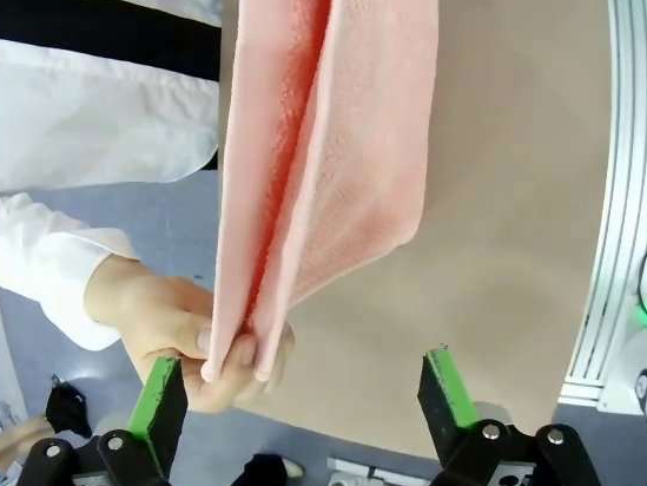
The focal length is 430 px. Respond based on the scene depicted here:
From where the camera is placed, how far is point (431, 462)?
1657 mm

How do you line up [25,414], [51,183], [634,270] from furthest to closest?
[25,414] > [634,270] > [51,183]

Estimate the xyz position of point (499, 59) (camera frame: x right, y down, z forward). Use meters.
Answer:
(0.240, -0.247, 0.511)

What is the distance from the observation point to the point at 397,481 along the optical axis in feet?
5.592

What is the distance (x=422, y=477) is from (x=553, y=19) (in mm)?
1820

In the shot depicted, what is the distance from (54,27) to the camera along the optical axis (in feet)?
1.238

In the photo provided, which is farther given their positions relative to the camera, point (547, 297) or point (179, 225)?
point (179, 225)

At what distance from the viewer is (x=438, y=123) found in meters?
0.559

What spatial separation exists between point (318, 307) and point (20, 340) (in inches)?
122.55

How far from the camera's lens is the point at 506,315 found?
58.3 centimetres

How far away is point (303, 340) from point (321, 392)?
0.335 feet

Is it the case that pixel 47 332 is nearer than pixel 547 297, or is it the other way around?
pixel 547 297

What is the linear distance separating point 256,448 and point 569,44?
211.6 cm

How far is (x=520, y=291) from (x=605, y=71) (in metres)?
0.336

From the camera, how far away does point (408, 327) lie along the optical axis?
25.15 inches

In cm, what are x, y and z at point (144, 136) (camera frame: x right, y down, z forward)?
(-25.9, -15.6, 57.2)

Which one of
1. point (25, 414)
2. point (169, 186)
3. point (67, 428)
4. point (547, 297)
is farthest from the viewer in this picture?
point (25, 414)

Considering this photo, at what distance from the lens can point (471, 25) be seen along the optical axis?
1.680ft

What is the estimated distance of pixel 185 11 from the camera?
55.9 centimetres

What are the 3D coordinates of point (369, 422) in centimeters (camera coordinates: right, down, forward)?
(8.2, 31.3, 70.0)

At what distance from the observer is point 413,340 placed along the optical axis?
0.641 meters

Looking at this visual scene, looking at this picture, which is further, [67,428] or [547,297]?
[67,428]

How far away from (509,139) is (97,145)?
0.555 meters
